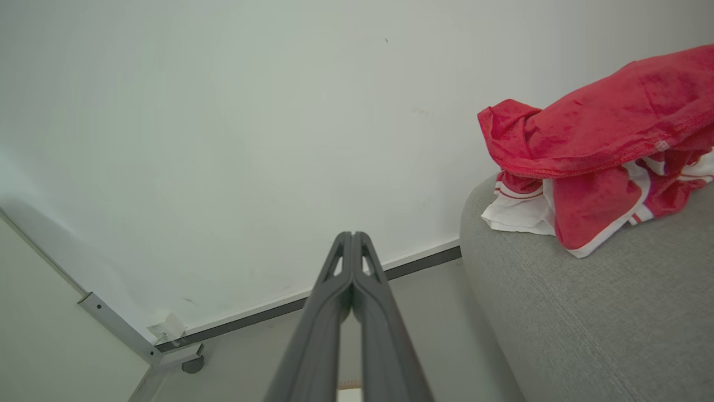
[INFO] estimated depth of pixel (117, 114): 63.1 cm.
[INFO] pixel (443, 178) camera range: 68.9 cm.
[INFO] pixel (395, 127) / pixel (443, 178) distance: 18.1 cm.
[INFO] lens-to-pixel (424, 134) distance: 63.8 cm.
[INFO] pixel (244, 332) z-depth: 94.5 cm.
